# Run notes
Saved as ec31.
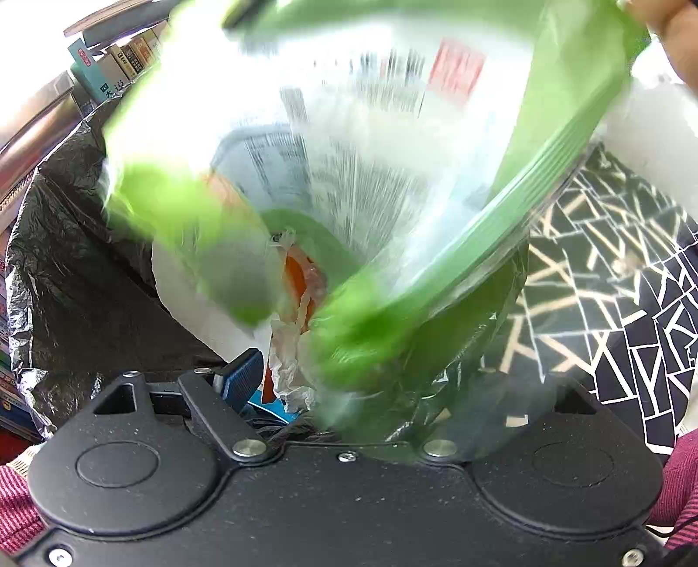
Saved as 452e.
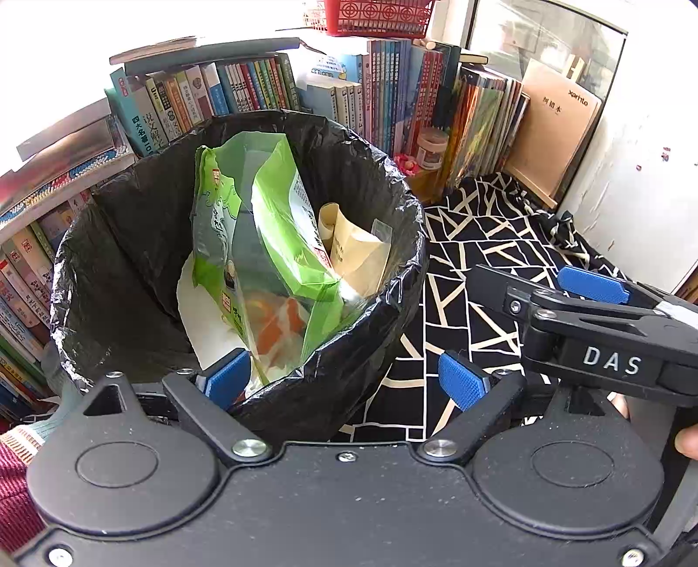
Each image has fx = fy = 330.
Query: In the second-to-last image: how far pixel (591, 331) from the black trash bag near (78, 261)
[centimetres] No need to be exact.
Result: 51 cm
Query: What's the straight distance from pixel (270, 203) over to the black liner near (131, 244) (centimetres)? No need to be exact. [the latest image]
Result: 15 cm
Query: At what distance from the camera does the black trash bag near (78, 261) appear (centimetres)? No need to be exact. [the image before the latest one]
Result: 18 cm
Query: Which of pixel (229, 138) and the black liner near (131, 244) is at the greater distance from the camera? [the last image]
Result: pixel (229, 138)
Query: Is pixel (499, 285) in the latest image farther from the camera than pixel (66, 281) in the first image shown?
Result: no
